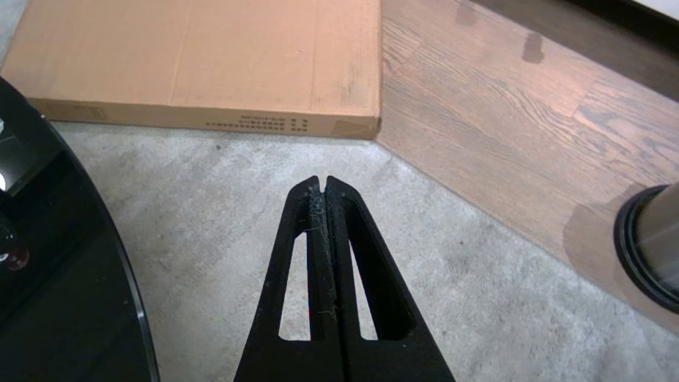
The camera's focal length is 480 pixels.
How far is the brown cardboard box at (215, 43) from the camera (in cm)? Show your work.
Actual span ≈ 69.8 cm
Edges: (11, 43), (380, 43)
Apparent span = 380 − 11 = 369 px
Depth = focal length × actual span ÷ apparent span = 480 × 69.8 ÷ 369 = 90.8 cm
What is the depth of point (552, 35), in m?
0.993
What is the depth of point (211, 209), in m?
0.842
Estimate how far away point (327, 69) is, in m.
0.876
